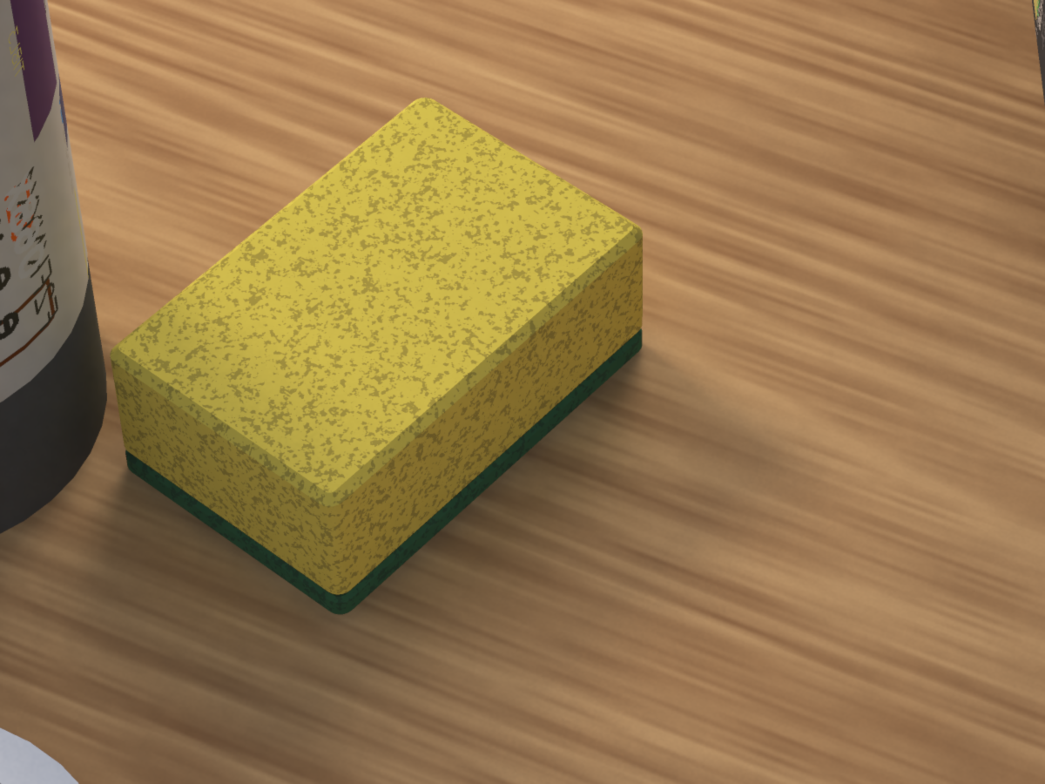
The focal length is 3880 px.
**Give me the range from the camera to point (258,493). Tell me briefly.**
Roughly 80.9cm.

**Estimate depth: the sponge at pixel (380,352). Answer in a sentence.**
The depth is 81.5cm.

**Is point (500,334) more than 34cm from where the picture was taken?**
Yes

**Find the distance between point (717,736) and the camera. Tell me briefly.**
Close to 79.8cm.

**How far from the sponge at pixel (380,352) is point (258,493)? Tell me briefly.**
Approximately 3.9cm.

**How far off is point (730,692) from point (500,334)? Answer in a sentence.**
It comes to 9.0cm.

